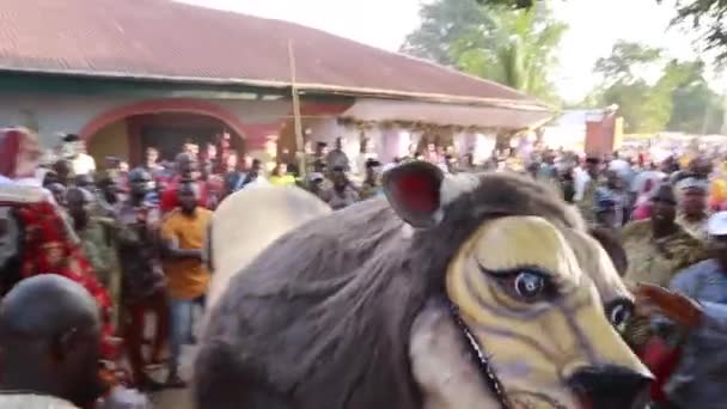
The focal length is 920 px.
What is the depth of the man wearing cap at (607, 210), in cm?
694.9
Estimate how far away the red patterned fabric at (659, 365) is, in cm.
311.5
